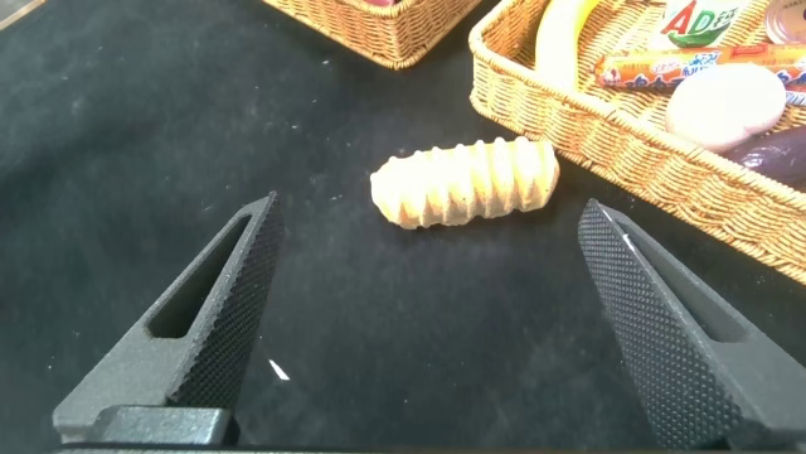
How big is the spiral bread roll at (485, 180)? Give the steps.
Real size ≈ 14.1 cm
Endpoints: (372, 197), (559, 170)
Apparent size = √((559 - 372)² + (197 - 170)²) = 189 px
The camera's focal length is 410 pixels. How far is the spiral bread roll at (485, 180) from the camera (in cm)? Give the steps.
Depth = focal length · real size / apparent size = 410 · 14.1 / 189 = 30.6 cm
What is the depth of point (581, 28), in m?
0.36
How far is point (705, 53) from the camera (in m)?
0.31
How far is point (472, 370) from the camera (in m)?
0.28
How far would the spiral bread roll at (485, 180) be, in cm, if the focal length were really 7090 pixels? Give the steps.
Depth = focal length · real size / apparent size = 7090 · 14.1 / 189 = 528.9 cm
